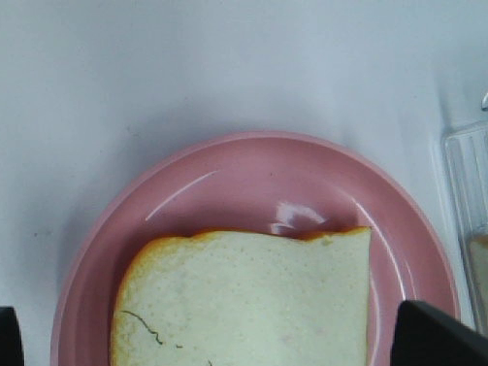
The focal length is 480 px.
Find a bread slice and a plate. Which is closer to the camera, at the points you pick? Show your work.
Bread slice: at (238, 344), depth ≈ 23.8 cm
Plate: at (268, 182), depth ≈ 26.3 cm
Comparison: 23.8 < 26.3
Answer: bread slice
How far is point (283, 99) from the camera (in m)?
0.278
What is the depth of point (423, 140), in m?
0.299
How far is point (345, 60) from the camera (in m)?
0.288
